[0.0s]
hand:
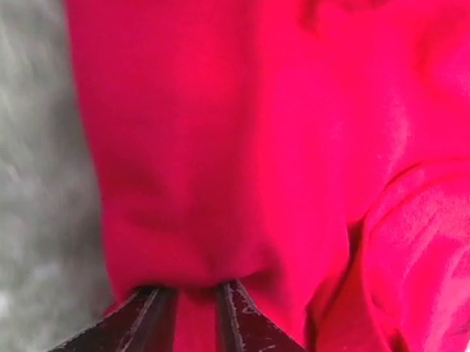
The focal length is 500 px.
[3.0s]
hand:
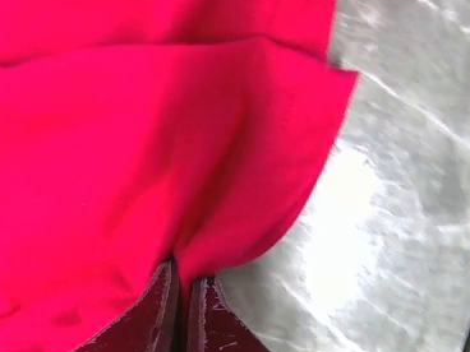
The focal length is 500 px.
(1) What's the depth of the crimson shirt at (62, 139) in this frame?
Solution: approximately 142 millimetres
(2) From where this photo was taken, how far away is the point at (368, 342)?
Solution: approximately 160 millimetres
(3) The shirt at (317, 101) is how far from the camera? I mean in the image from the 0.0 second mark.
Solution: approximately 144 millimetres
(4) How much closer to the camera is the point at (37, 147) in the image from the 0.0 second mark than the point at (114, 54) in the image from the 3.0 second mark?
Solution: 23 millimetres
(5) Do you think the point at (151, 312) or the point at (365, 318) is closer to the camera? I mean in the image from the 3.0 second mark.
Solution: the point at (151, 312)
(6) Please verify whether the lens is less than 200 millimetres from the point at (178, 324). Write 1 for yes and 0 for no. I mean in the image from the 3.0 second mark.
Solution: 1
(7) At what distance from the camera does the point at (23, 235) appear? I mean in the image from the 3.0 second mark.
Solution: approximately 143 millimetres
